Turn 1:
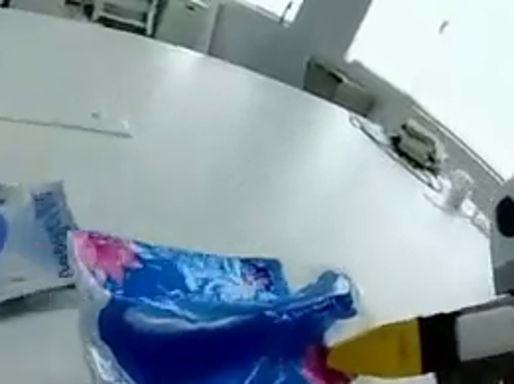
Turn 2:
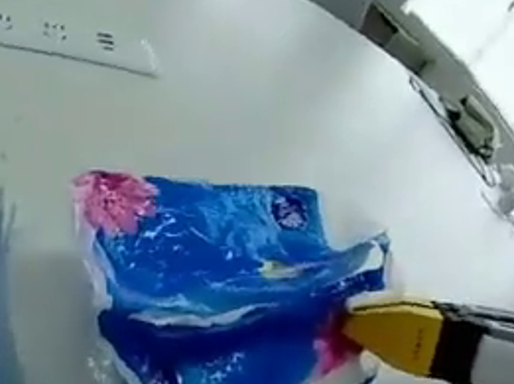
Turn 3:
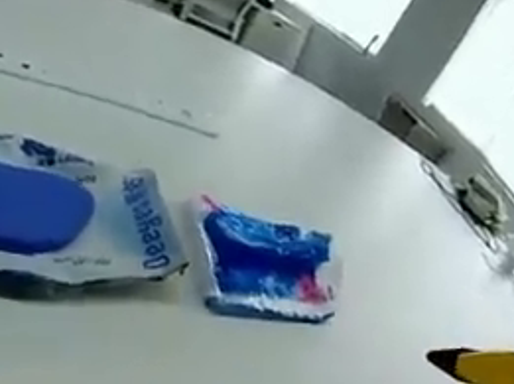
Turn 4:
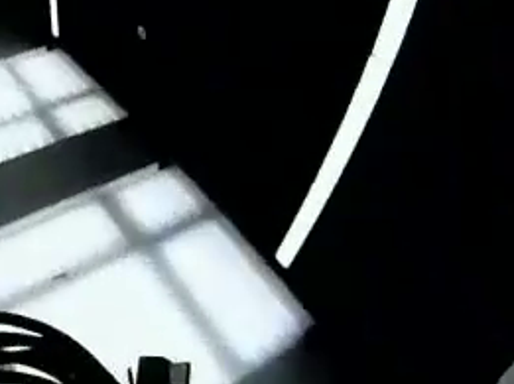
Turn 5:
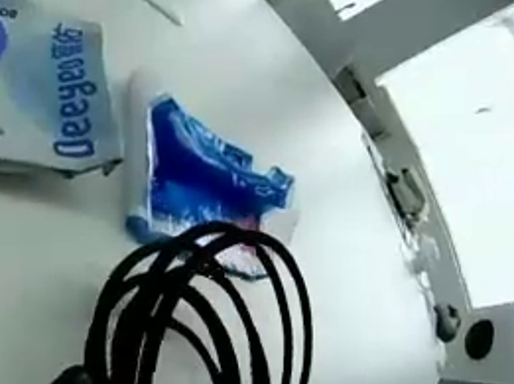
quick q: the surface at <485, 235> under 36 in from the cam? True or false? False
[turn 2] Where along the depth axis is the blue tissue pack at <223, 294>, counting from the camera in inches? 5.5
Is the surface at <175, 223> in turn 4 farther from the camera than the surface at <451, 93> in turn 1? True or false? True
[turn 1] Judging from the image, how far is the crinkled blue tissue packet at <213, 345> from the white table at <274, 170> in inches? 18.6
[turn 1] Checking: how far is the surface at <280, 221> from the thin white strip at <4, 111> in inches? 13.1
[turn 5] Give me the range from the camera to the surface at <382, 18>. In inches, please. 109.6
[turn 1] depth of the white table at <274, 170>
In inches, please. 24.0
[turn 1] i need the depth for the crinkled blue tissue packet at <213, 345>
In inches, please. 5.7
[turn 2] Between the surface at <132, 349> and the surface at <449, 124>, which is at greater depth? surface at <449, 124>
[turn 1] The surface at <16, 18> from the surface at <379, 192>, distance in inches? 32.4
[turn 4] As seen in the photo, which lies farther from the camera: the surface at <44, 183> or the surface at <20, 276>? surface at <44, 183>
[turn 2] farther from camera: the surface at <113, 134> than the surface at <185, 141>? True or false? False
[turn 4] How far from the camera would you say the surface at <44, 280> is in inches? 90.1
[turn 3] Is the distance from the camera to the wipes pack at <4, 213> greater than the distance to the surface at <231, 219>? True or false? False
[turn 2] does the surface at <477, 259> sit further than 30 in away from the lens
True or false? False
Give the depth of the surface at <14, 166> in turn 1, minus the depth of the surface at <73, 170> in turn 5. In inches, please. 6.7
